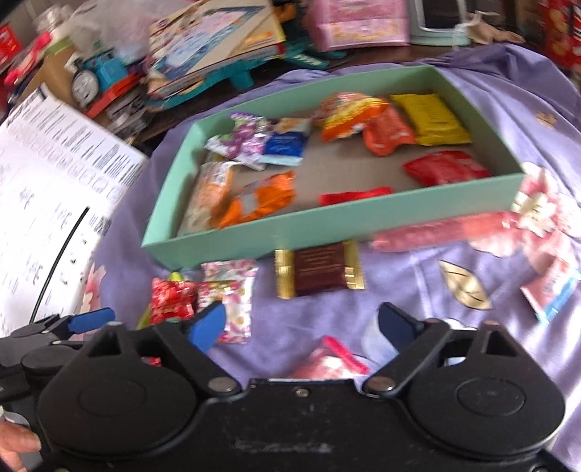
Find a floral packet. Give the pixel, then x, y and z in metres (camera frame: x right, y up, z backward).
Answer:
[232,301], at (-0.063, -0.057, -0.242)

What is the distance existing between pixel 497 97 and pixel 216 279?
489mm

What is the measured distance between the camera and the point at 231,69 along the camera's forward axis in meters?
0.484

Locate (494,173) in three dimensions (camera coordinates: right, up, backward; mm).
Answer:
(204, 71, -225)

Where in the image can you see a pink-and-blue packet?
[552, 294]

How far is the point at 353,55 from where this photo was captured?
1.579 ft

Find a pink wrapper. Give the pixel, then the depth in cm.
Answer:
[334, 354], 20.1 cm

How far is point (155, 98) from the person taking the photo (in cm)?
51.9

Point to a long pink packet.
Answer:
(442, 228)

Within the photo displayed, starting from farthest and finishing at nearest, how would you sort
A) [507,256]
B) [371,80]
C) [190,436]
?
[371,80]
[507,256]
[190,436]

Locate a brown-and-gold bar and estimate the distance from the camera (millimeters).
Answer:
[320,268], 235 millimeters

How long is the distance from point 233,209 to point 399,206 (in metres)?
0.142

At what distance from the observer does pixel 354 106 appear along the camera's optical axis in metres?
0.276

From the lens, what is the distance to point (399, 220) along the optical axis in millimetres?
218

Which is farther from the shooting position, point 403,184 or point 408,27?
point 408,27

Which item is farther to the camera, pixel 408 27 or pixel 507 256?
pixel 408 27

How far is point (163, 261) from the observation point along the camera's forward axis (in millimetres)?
274

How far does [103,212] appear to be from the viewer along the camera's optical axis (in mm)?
482

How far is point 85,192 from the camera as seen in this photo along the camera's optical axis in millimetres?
464

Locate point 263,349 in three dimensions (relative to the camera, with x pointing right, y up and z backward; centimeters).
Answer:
(-3.3, -9.4, -22.0)

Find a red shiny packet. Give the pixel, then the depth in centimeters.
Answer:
(172, 303), 24.1 centimeters

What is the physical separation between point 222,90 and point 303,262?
523 mm

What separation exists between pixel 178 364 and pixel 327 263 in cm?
18.2
